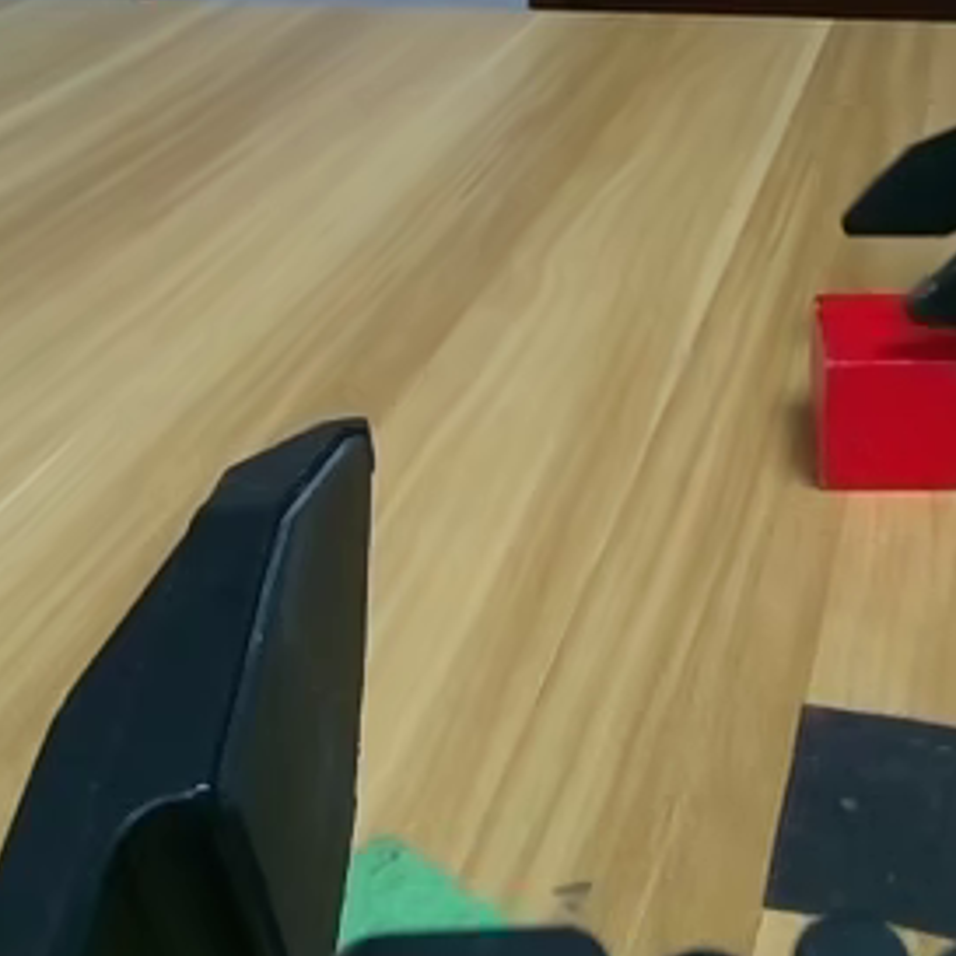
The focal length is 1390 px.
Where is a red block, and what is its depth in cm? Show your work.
Location: (898, 386)
Edges: (896, 299), (896, 488)
Size in pixels = 488 − 299 = 189 px
True size ≈ 5.1 cm
Depth = focal length × true size ÷ size in pixels = 1390 × 5.1 ÷ 189 = 37.5 cm
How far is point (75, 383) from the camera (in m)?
0.423
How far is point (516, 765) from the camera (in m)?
0.286
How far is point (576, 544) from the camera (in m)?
0.351
